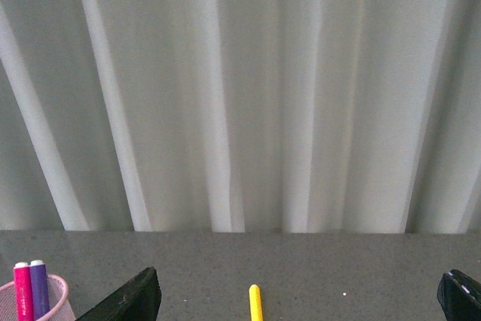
If I wanted my jaws lined up with the purple pen seen at <39, 271>, how far would I slide sideways? Use mm. Left by 266 mm
How far must the jaws travel forward to reach the level of the purple pen seen at <39, 271>? Use mm. 210 mm
